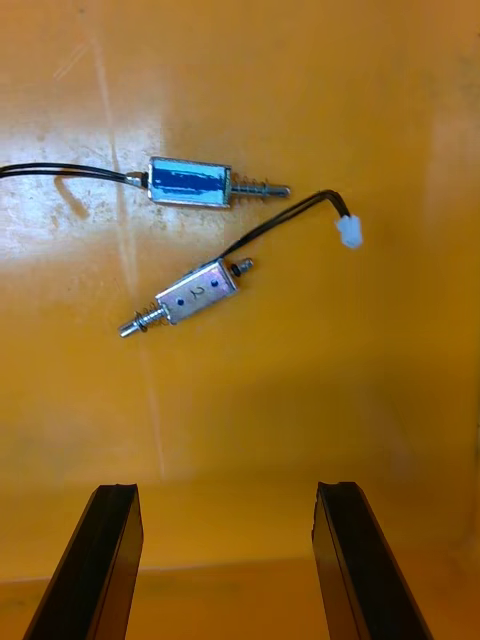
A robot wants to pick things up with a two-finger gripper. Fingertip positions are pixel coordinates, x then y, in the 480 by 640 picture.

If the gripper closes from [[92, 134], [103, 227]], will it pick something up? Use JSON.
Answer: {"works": false, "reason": "misses"}

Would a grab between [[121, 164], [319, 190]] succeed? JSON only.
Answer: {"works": true}

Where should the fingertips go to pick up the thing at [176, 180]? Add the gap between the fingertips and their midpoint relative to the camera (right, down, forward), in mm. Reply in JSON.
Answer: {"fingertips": [[219, 234], [222, 135]], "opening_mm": 37, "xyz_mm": [-4, -49, 155]}

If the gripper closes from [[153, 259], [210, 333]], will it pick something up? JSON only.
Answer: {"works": true}

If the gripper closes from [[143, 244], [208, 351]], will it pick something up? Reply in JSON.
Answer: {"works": true}

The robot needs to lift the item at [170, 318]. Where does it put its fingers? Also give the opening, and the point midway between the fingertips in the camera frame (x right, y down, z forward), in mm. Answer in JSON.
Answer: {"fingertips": [[149, 262], [196, 338]], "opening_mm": 37, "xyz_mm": [-24, -4, 165]}

